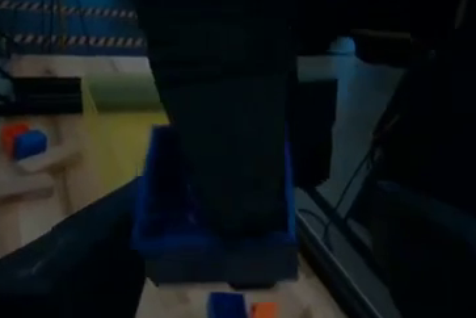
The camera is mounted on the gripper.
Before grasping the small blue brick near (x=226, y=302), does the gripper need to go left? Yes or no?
Yes.
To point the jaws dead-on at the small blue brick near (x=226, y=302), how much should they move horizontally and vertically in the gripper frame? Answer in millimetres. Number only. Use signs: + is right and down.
-11, 234
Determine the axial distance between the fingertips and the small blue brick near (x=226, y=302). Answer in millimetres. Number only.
208
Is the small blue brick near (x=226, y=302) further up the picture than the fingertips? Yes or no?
No.
